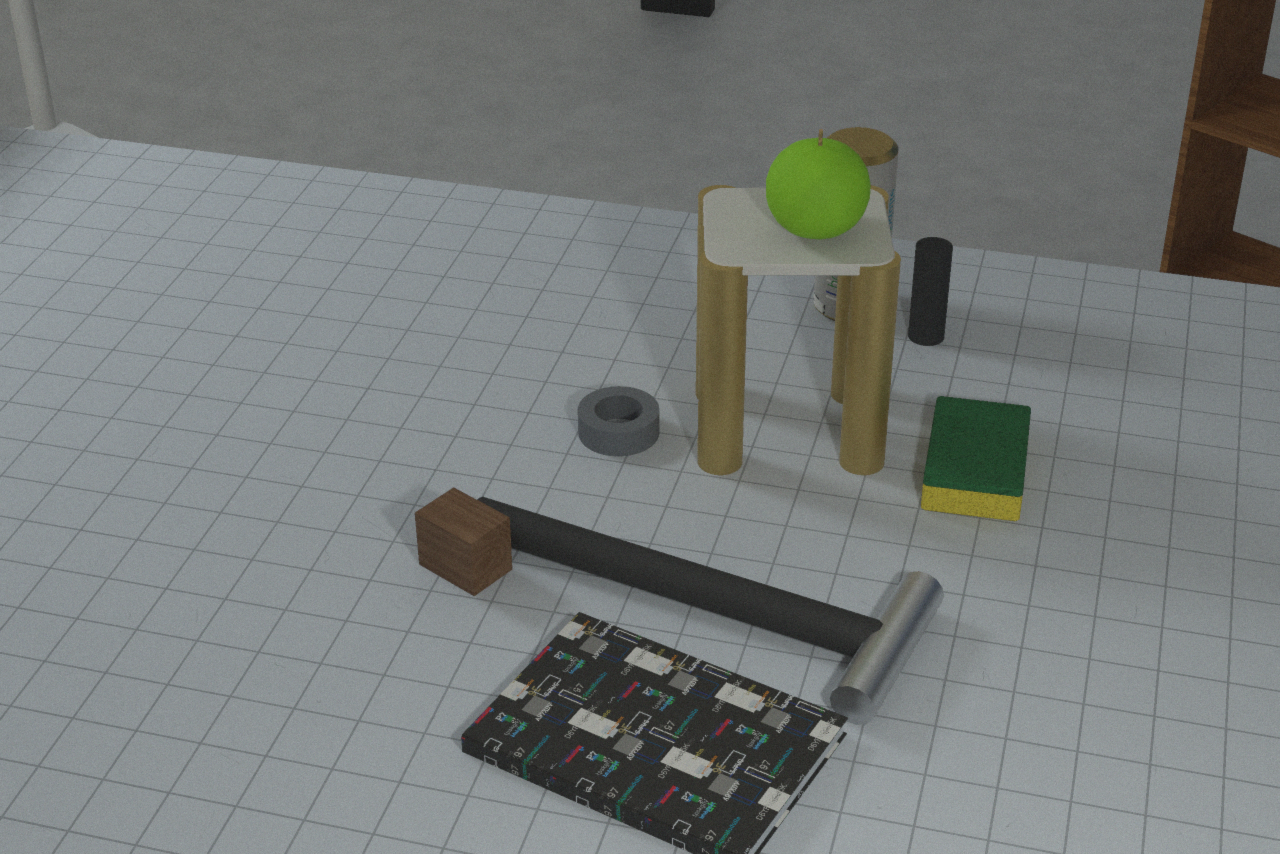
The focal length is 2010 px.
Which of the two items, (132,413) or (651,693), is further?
(132,413)

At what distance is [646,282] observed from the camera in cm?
149.2

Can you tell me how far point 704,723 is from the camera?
3.574 ft

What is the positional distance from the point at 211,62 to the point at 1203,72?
1.950 meters

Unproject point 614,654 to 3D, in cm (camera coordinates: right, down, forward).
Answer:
(-1.4, 12.9, 113.5)

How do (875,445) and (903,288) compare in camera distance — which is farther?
(903,288)

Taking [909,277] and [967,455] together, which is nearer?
[967,455]

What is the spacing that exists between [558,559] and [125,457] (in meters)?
0.312

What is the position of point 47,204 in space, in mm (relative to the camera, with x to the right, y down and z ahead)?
(-471, -177, 1595)

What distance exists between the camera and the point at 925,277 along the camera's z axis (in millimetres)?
1388

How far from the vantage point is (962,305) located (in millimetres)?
1463

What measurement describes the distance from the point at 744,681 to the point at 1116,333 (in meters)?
0.471

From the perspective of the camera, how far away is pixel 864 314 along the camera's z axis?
4.022ft

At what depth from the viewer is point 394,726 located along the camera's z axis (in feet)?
3.631

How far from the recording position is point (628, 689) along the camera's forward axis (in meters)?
1.112

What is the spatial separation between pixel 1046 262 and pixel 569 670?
58.2 centimetres

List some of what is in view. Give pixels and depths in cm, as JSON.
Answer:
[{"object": "block", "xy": [463, 541], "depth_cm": 117.8}, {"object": "cylinder", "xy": [930, 291], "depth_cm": 139.3}]

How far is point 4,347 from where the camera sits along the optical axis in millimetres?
1424
